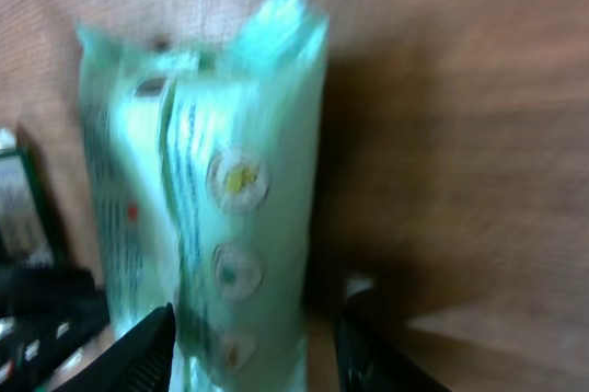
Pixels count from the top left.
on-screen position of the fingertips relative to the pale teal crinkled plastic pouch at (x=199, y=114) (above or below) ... Below.
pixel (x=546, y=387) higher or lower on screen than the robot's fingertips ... Lower.
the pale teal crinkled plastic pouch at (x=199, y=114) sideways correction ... Left: 1.1 cm.
